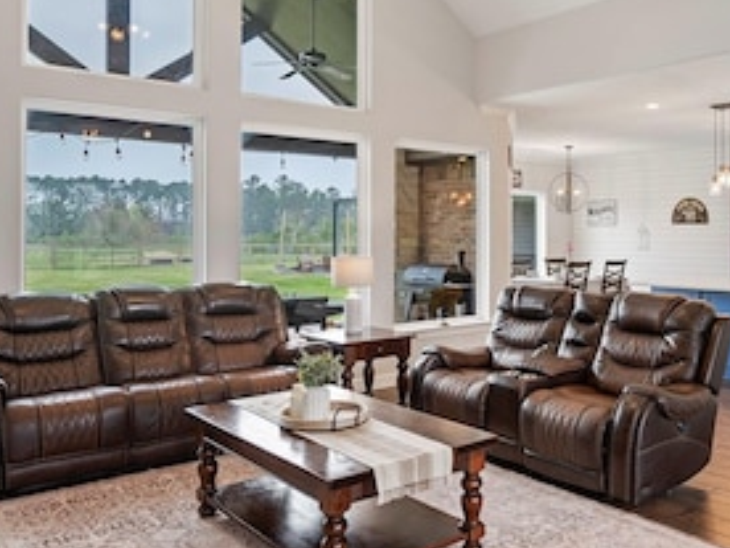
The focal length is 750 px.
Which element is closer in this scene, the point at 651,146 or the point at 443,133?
the point at 443,133

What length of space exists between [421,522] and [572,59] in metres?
4.46

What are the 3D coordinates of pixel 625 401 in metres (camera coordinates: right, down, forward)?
(1.30, 0.63, 3.54)

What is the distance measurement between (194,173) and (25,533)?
3007 mm

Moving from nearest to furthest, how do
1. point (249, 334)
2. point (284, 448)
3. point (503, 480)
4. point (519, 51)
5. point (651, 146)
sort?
point (284, 448), point (503, 480), point (249, 334), point (519, 51), point (651, 146)

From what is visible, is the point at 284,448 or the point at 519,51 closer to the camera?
the point at 284,448

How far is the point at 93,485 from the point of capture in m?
4.42

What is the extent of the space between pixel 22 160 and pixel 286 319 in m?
2.07

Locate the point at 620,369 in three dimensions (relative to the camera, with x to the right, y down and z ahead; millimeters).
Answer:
(1497, 553, 4148)

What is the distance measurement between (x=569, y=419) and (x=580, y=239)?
28.0 feet

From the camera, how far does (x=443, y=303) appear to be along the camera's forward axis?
7.47 m

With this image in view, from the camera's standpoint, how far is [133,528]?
3.77 metres

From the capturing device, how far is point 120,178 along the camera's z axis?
5.91 meters

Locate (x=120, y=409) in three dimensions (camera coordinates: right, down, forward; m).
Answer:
(-1.29, 0.74, 4.52)

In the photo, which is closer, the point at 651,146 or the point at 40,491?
the point at 40,491

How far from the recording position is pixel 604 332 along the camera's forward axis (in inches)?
173

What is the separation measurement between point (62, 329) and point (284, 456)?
238 centimetres

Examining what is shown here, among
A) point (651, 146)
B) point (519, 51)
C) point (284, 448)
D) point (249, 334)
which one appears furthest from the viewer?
point (651, 146)

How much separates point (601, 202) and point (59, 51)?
26.9 ft

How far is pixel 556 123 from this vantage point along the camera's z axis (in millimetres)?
8389

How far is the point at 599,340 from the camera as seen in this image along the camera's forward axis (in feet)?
14.6

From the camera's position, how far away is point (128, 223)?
19.5 feet

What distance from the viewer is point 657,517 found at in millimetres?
3455
